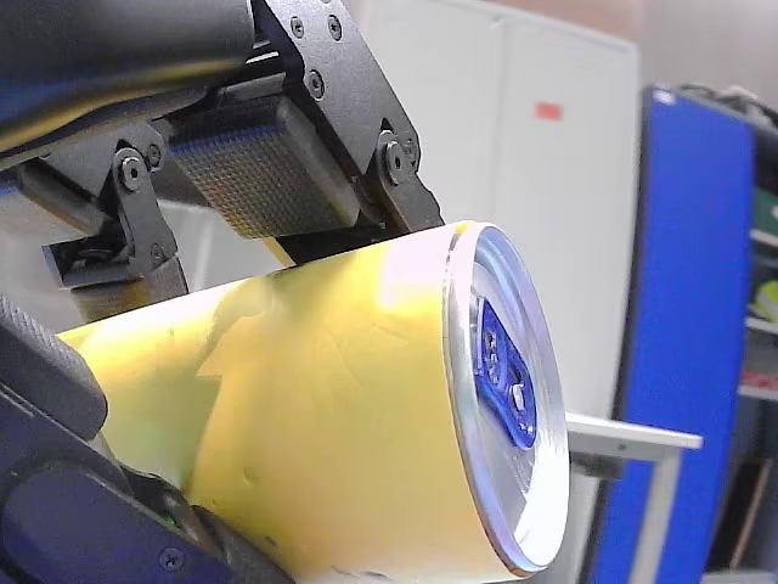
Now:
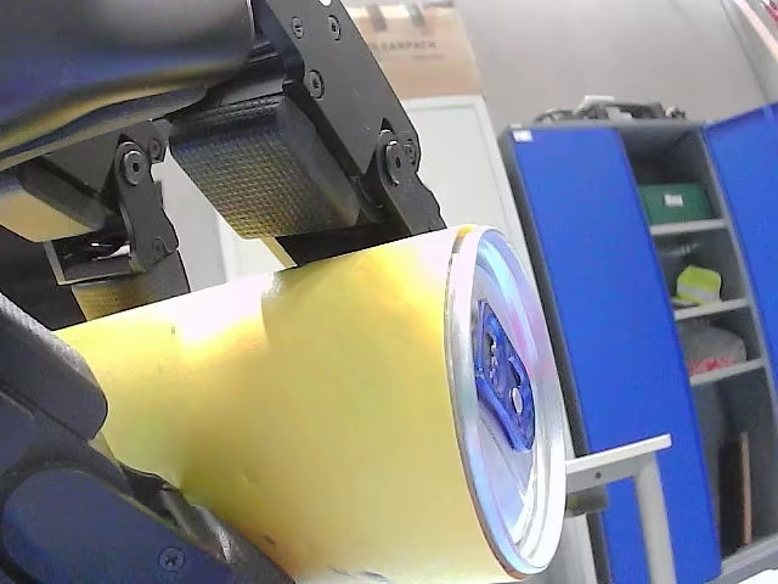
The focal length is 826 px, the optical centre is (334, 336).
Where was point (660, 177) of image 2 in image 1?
[774, 186]
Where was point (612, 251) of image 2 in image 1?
[710, 237]
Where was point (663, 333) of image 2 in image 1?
[730, 338]
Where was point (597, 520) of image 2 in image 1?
[608, 488]
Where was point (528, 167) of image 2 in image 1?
[659, 128]
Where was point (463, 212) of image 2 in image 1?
[586, 146]
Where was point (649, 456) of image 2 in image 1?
[676, 451]
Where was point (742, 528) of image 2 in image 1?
[734, 548]
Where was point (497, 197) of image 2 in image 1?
[622, 145]
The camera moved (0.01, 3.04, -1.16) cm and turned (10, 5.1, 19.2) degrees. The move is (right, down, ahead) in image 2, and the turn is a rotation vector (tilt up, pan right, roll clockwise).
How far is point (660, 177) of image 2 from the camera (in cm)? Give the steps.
In image 1: (774, 186)
Lens distortion: too large to triangulate
Depth: about 314.9 cm
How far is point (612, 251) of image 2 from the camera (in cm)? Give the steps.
In image 1: (710, 237)
Lens distortion: too large to triangulate
Depth: about 259.6 cm
